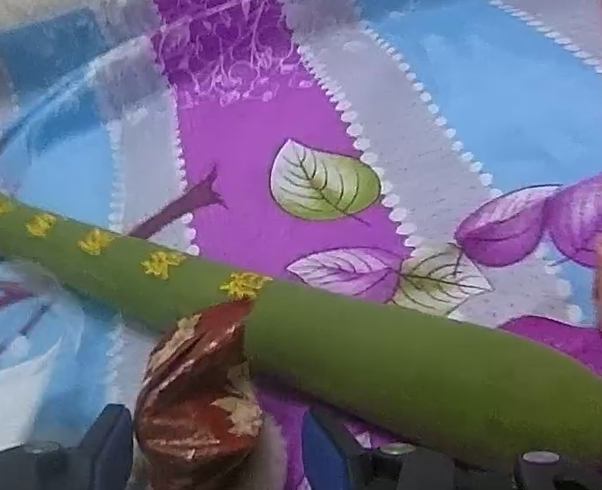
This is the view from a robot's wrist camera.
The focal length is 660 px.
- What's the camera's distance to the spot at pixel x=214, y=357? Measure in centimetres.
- 14.2 cm
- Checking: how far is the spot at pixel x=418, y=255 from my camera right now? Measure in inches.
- 9.2 in
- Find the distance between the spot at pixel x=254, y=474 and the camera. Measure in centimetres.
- 17.0 cm
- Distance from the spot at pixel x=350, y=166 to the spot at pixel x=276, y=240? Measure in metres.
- 0.052 m
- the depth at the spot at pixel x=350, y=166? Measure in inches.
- 11.0 in
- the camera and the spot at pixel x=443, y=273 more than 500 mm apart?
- No
